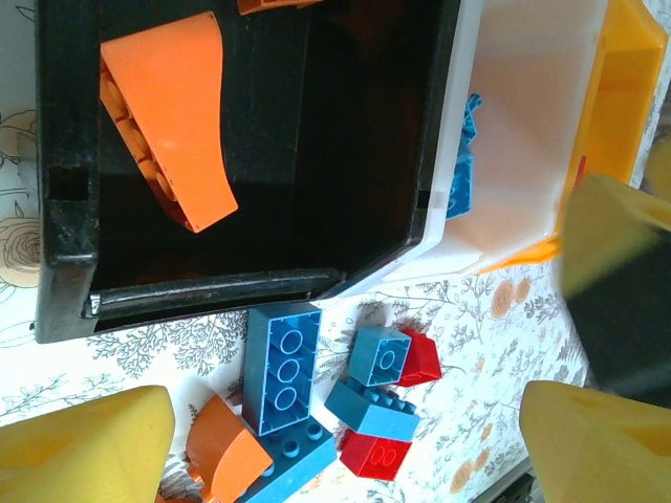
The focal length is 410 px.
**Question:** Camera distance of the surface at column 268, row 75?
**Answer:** 18.2 centimeters

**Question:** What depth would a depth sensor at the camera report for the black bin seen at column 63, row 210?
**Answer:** 8.1 centimeters

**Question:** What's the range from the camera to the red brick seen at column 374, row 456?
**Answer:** 27.5 centimeters

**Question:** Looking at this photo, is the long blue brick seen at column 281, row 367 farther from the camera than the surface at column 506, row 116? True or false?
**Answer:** false

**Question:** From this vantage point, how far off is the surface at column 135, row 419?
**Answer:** 7.9 centimeters

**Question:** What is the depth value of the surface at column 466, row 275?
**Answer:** 27.0 centimeters

